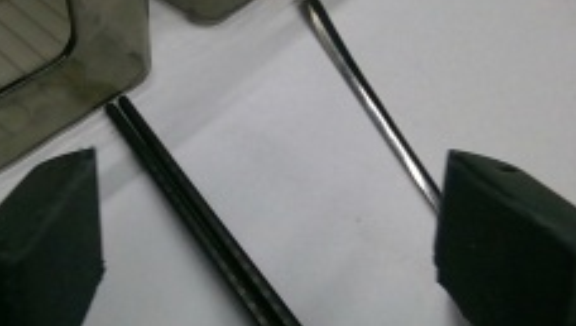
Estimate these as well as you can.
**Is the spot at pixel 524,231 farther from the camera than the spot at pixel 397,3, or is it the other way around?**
the spot at pixel 397,3

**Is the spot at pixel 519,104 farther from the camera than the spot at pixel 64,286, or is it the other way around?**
the spot at pixel 519,104

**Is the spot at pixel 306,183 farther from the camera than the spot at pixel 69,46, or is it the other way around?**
the spot at pixel 306,183

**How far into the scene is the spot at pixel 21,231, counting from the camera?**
69 millimeters

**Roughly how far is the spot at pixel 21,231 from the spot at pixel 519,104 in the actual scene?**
207 millimeters

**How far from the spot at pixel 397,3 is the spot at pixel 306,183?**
115 millimeters

